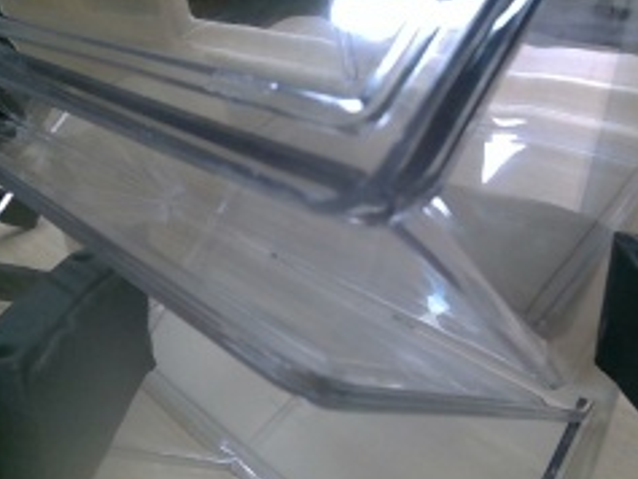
Is the spot at (297, 426) more remote from the camera than the spot at (30, 388)? Format: JSON
=> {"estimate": true}
The spot at (292, 434) is how far from the camera? Measure in cm. Format: JSON
=> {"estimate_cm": 26.7}
Can you tell if the spot at (84, 356) is closer to the camera than the spot at (442, 418)? Format: JSON
=> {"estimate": true}
Estimate the camera's range to the spot at (44, 410). Measure in cm. Format: JSON
=> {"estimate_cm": 6.8}
Depth estimate for the spot at (17, 361), please. Measure in cm. Format: JSON
=> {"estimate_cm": 6.4}
Please estimate how far the spot at (30, 388) lies from the spot at (297, 426). Measure in cm. Format: JSON
=> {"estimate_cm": 21.6}
How far is the spot at (44, 410) from the spot at (17, 361)? Measure in cm. Format: JSON
=> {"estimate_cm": 0.8}
